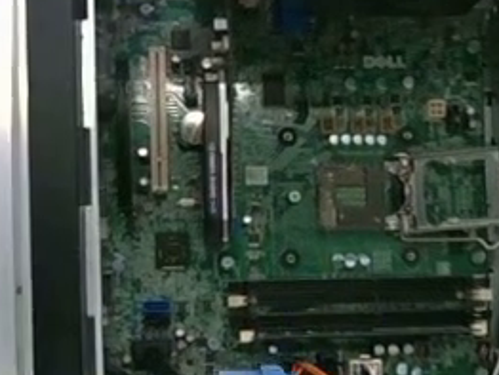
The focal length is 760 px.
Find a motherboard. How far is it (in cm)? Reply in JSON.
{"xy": [303, 179], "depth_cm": 46.5}
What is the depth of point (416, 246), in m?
0.469
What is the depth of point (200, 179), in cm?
46.1
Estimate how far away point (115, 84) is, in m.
0.455
